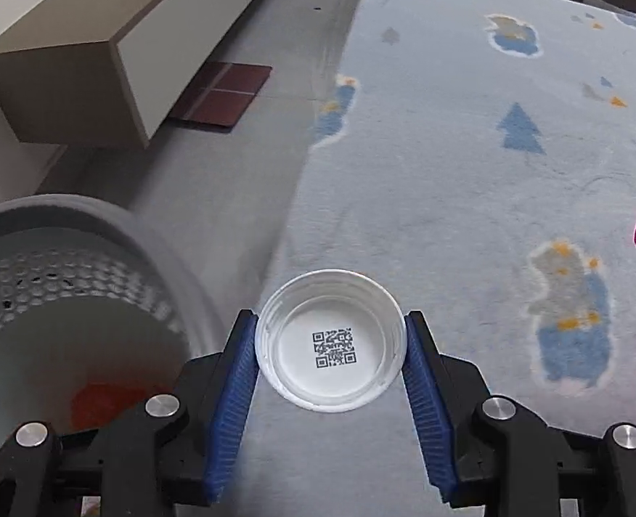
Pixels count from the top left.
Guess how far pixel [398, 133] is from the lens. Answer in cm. Depth: 28.2 centimetres.
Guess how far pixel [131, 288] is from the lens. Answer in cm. Depth: 26.9 centimetres.
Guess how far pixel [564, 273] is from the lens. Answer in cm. Depth: 21.7 centimetres.
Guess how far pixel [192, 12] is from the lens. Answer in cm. Depth: 70.6 centimetres.
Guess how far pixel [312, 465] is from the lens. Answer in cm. Depth: 17.1 centimetres.
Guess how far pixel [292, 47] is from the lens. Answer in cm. Depth: 116.3 centimetres.
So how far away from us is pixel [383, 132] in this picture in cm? It's about 28.3 centimetres away.
